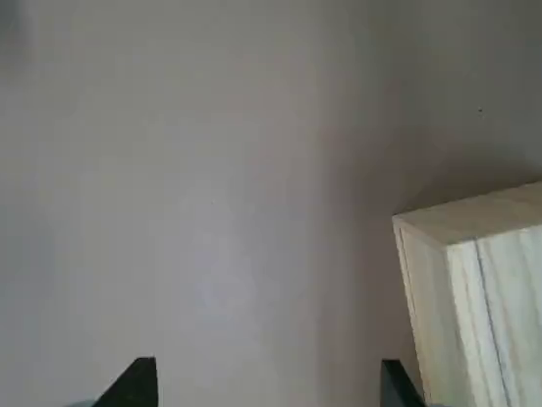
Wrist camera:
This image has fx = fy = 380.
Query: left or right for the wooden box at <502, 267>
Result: right
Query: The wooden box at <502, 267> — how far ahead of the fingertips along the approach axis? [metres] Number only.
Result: 0.200
